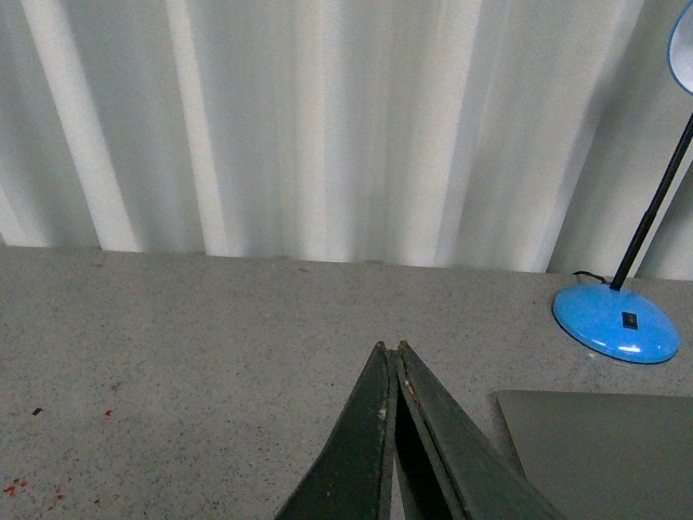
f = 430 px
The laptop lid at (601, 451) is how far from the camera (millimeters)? 370 millimeters
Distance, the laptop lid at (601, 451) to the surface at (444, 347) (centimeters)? 17.2 centimeters
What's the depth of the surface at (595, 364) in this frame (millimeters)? 471 millimeters
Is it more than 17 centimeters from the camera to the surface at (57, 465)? yep
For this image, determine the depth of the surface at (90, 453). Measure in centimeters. 34.5 centimeters
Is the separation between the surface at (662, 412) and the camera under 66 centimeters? yep
